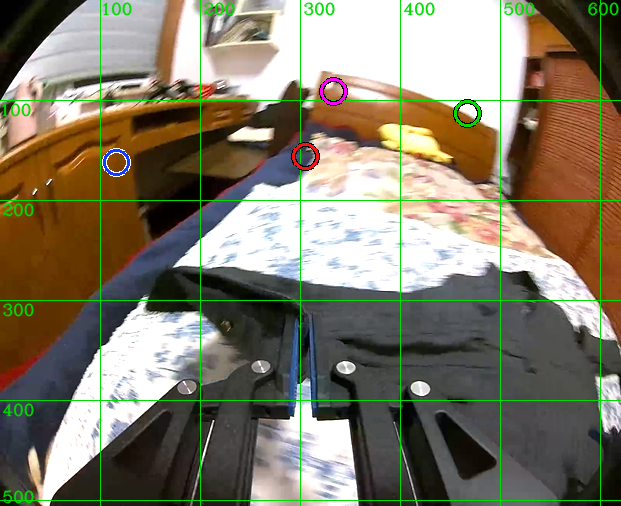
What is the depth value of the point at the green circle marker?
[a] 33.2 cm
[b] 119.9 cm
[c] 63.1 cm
b

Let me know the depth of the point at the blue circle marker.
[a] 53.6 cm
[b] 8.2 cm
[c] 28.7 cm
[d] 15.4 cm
a

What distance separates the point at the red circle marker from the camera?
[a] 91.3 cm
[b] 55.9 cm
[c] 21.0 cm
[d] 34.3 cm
a

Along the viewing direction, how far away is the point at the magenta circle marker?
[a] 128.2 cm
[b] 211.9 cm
a

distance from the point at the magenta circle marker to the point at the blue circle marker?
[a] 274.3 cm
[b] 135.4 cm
b

